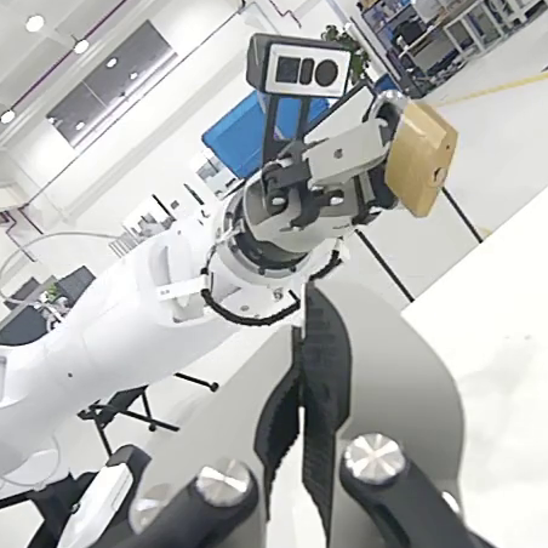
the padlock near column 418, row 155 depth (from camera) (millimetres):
276
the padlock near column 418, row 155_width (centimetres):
3
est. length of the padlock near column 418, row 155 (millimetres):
46
